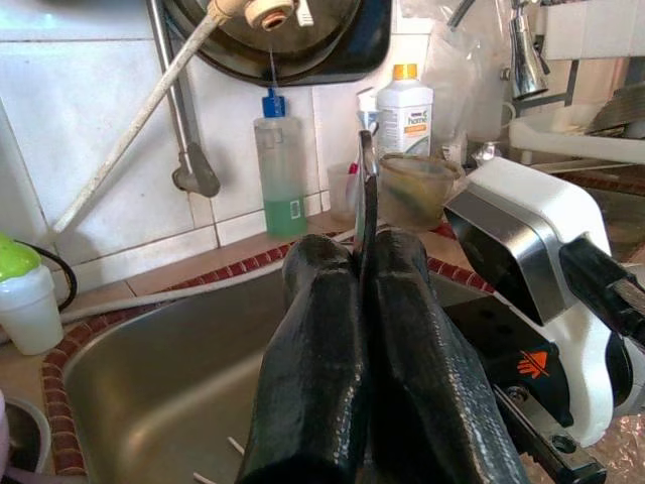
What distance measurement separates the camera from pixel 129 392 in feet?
1.458

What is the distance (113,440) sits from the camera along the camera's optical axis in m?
0.410

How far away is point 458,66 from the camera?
27.28 inches

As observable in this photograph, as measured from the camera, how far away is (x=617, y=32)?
2.363ft

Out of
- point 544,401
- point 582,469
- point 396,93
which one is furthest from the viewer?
point 396,93

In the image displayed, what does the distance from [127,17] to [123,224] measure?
23.6cm

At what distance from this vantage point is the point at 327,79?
0.626m

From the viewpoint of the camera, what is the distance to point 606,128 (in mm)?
835

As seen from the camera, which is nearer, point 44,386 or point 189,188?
point 44,386

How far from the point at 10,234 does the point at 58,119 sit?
0.437ft

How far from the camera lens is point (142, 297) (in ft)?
1.514

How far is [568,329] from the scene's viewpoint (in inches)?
5.30

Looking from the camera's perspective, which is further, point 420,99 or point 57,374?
point 420,99

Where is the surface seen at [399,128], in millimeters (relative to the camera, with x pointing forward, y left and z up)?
(677, -124, 189)

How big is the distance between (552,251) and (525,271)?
10mm

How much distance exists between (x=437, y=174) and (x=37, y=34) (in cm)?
49.2

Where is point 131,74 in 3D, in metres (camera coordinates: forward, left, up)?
(0.466, 0.224, 0.193)
